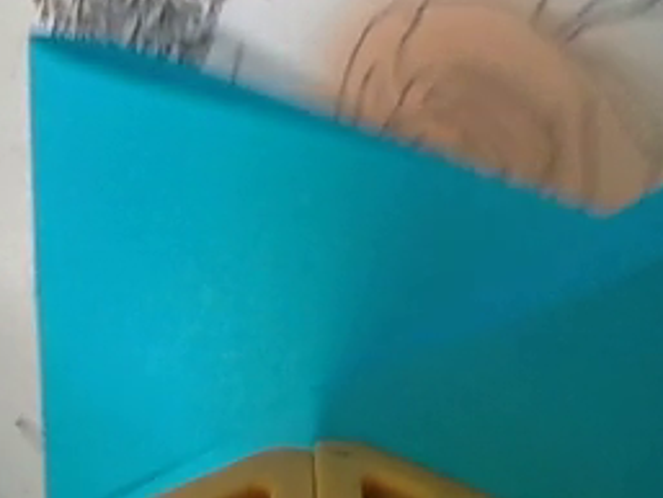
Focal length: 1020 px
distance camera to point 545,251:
7.5 cm
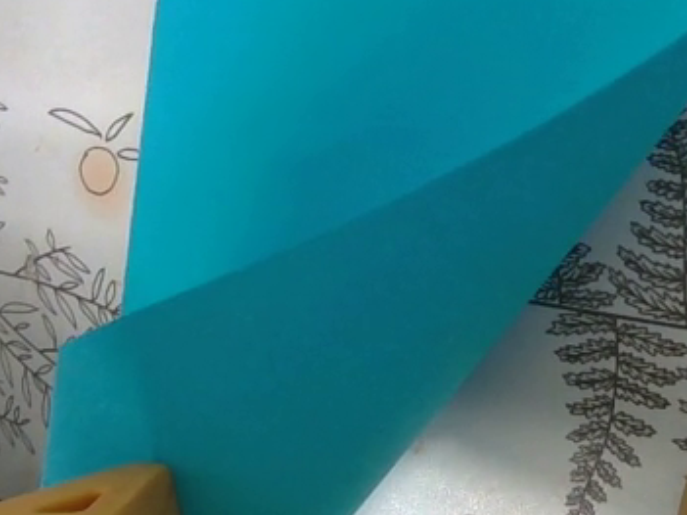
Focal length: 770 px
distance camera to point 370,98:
9.7 cm
